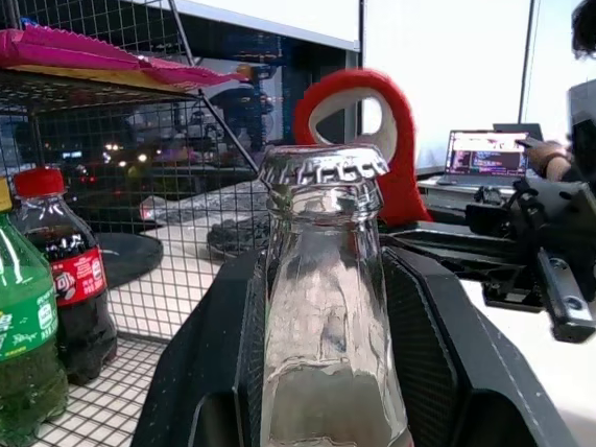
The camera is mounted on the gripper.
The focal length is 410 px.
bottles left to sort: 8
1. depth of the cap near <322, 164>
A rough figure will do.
87 mm
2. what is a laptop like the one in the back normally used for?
computer work, like typing or coding
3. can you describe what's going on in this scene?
a gripper with black fingers is around a clear glass bottle that has a silver crimped cap. on the left there's a wire rack with a couple of soda bottles and a pink packet on top. in the background there's an open laptop, part of a person and some black equipment on a white surface.
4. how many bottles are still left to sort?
8 bottles
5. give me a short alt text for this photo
a clear glass bottle between black gripper fingers, with a wire rack and a laptop in the background.
